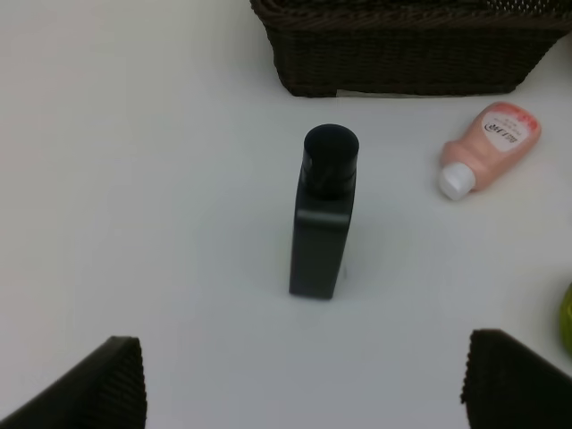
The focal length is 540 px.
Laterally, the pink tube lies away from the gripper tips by 0.165 m to the right.
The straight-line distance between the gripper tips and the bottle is 0.197 m.
